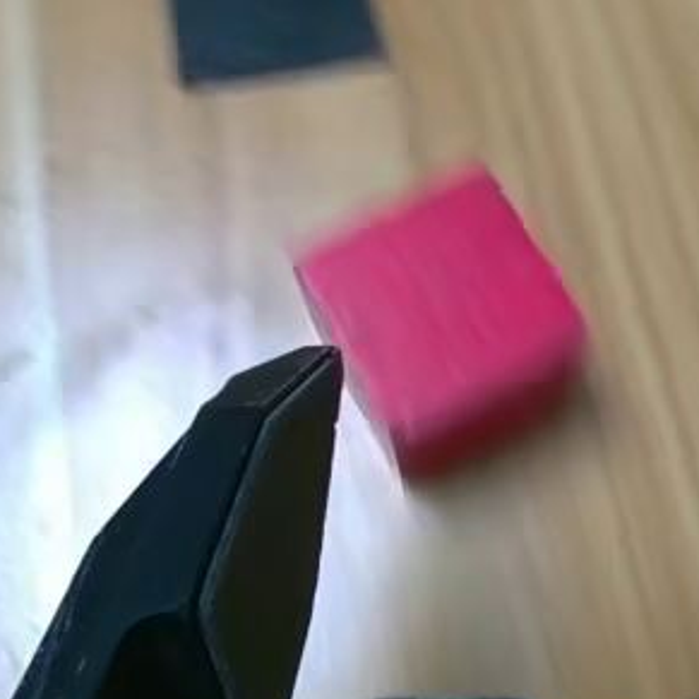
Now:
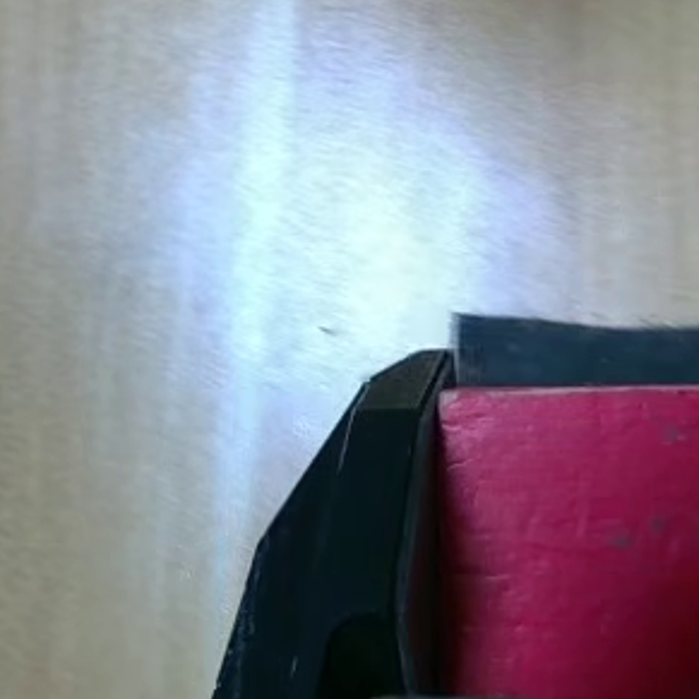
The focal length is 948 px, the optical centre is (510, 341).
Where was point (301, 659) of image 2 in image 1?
on the gripper
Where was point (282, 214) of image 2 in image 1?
out of view
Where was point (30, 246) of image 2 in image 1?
out of view
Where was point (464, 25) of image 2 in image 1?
out of view
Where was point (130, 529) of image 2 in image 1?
out of view
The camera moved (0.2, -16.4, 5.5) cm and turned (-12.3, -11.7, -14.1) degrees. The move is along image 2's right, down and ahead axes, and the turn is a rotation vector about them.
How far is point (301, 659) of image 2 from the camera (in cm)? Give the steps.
In image 1: it moves with the camera, so can't triangulate
Estimated depth ≈ 7.4 cm
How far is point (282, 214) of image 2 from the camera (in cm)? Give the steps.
In image 1: out of view, so can't triangulate
Estimated depth ≈ 16.0 cm
